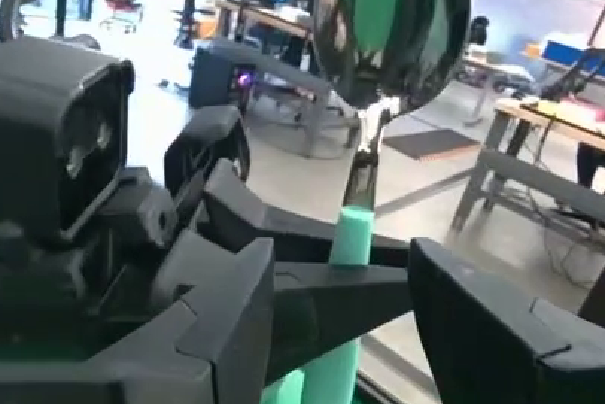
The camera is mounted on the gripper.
Q1. Work out how much the end effector should move sideways and vertically to point at the teal-handled spoon located at (388, 18). I need it in cm.
A1. right: 1.1 cm, up: 5.0 cm

Q2. What is the depth gap between the gripper fingertips and the teal-handled spoon located at (388, 18), along the approach direction only? I need it in cm.
A2. 3.7 cm

